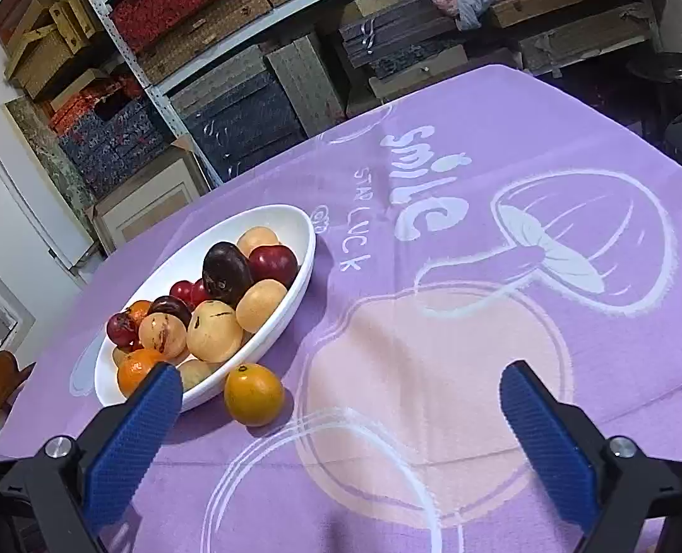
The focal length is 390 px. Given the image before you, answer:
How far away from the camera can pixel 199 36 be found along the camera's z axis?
1.077 metres

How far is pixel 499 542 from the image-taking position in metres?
0.123

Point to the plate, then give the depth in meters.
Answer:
(283, 221), 0.374 meters

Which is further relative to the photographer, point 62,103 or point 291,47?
point 62,103

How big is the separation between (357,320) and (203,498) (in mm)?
159

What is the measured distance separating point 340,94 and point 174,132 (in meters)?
0.652

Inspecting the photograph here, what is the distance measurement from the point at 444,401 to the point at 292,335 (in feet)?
0.428

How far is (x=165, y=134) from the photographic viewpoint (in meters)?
1.380

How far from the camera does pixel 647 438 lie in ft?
0.388

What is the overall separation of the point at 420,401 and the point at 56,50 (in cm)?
185.3

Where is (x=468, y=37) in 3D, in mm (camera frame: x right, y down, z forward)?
(429, -790, 1062)

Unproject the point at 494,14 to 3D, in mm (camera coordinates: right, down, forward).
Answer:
(469, -790, 912)

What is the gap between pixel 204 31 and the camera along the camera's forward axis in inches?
42.10

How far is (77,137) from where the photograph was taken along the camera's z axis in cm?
138.2

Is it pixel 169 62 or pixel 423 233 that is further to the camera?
pixel 169 62

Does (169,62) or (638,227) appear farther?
(169,62)

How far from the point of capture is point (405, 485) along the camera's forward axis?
16.3cm

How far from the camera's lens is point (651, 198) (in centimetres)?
20.5
